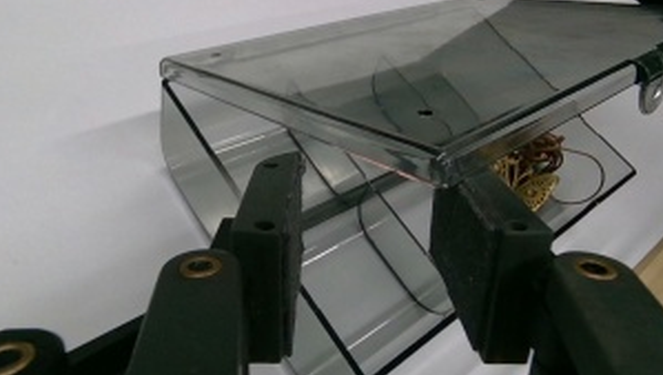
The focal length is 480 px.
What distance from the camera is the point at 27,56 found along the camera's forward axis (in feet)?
0.700

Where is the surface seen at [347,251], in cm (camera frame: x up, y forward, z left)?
(-2.7, 20.5, -0.7)

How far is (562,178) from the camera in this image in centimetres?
25.5

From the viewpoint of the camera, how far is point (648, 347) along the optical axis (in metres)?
0.057

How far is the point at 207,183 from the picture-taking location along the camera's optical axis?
0.552ft

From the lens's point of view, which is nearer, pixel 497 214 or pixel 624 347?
pixel 624 347

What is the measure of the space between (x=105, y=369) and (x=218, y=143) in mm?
157

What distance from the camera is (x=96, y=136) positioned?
201mm

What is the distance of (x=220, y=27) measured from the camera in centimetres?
26.3

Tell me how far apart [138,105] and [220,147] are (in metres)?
0.041

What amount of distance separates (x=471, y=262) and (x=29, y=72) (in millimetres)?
208

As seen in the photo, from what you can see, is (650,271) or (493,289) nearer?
(493,289)

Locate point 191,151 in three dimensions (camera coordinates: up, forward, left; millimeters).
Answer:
(12, 170, 49)

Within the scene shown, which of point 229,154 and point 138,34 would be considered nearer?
point 229,154

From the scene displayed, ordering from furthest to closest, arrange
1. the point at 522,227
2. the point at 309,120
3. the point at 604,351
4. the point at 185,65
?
the point at 185,65 > the point at 309,120 > the point at 522,227 > the point at 604,351

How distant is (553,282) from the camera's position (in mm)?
73

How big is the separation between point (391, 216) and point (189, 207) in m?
0.090

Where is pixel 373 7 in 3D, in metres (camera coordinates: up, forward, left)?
(0.119, 0.322, -0.028)

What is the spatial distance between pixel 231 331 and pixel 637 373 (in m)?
0.047

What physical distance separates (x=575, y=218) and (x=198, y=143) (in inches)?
5.93

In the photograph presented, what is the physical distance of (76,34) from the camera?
0.229 metres

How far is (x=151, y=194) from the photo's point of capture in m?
0.194

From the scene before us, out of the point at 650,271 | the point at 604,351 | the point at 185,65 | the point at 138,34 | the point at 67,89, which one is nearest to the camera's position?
the point at 604,351
